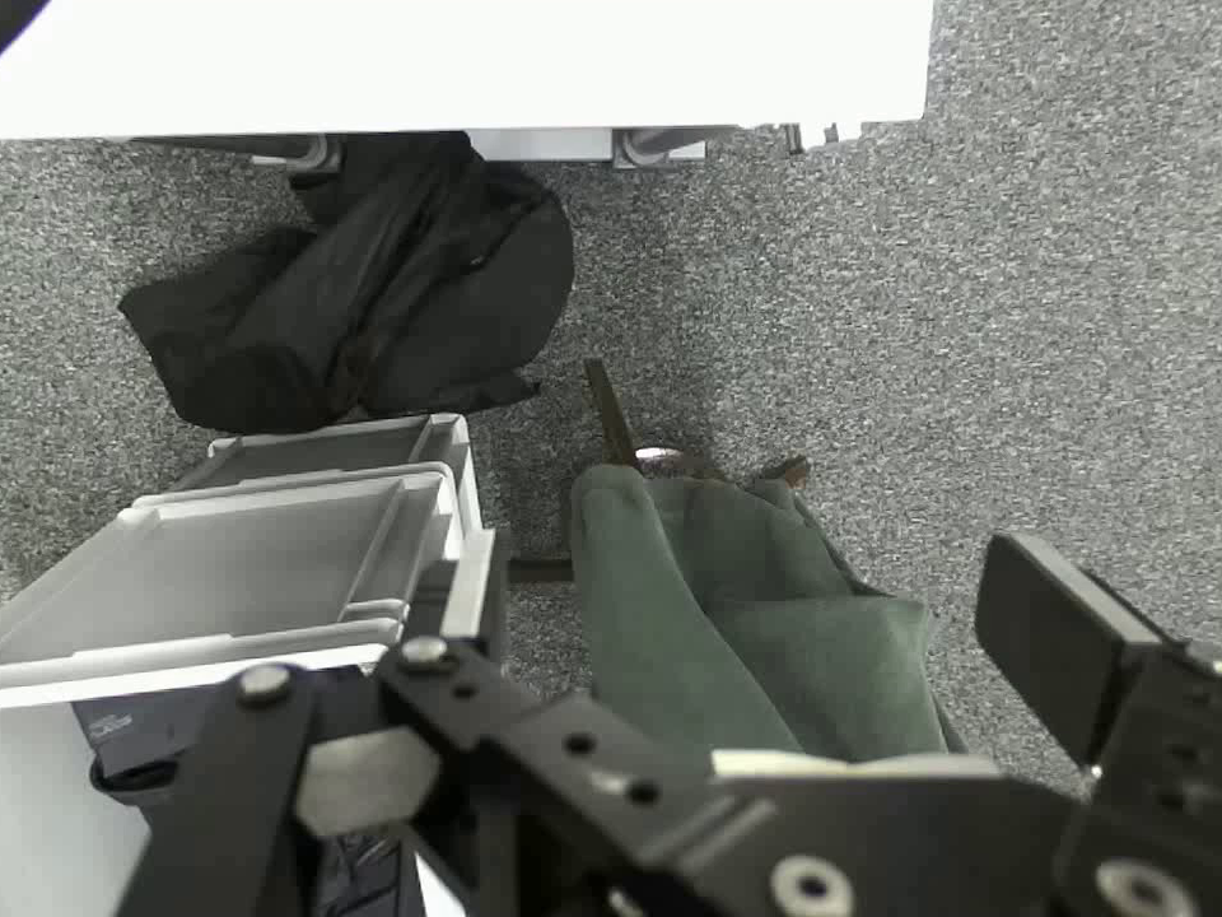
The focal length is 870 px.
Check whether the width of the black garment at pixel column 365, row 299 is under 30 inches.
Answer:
yes
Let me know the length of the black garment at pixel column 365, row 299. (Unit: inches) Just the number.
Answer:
25.0
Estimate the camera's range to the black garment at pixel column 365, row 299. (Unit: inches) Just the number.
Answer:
42.9
